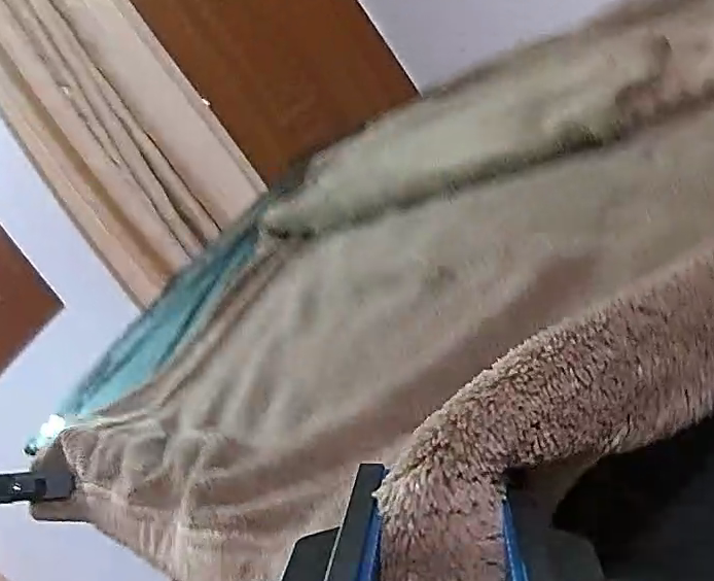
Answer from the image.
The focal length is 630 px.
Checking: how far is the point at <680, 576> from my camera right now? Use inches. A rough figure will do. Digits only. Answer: 5
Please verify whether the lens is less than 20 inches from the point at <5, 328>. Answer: no
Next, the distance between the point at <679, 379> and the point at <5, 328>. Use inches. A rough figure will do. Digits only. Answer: 55
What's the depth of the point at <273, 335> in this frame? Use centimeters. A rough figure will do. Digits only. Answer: 40
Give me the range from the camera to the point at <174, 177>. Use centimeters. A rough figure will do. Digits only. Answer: 134
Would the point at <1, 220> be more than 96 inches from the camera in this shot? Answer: no
